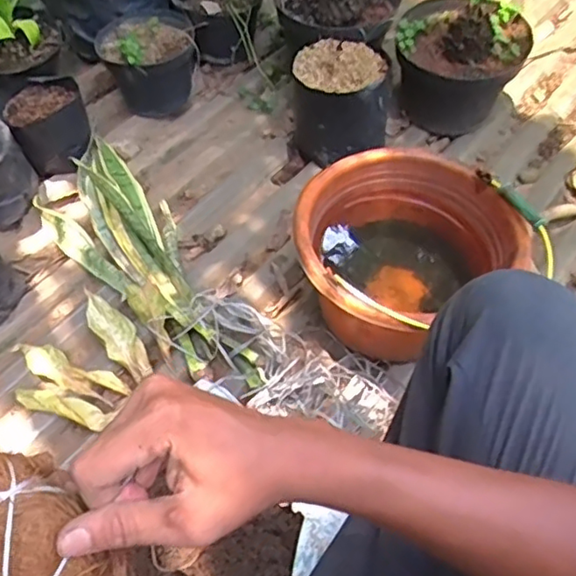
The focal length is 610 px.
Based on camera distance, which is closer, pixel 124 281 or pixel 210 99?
pixel 124 281

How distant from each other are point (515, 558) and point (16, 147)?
2.892 ft

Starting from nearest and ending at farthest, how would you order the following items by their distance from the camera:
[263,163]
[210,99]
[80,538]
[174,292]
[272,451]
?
[80,538], [272,451], [174,292], [263,163], [210,99]

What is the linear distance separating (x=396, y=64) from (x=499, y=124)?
24.1cm

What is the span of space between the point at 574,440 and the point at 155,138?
882 millimetres

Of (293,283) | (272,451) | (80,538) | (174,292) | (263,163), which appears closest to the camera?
(80,538)

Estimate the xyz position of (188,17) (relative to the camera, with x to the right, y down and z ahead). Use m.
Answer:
(-0.173, -0.466, 1.071)

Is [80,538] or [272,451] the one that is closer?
[80,538]

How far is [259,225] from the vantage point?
98.3 centimetres

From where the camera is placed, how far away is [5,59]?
101.2 centimetres

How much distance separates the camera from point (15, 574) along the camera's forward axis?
0.27 m

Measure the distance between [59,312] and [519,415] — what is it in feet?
2.29

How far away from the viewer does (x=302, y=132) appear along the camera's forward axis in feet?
3.41

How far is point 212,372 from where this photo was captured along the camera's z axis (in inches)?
32.61

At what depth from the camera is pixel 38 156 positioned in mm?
1016

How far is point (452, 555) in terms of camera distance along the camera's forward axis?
0.35 meters

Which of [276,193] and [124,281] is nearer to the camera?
[124,281]

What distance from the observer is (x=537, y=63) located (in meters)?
1.31

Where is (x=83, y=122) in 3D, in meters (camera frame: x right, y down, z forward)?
(-0.342, -0.277, 1.020)

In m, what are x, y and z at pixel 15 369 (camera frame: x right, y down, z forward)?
(-0.379, 0.114, 0.828)

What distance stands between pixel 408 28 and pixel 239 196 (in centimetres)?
39.7

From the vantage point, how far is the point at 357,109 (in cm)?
99.1

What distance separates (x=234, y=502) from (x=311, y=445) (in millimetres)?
58
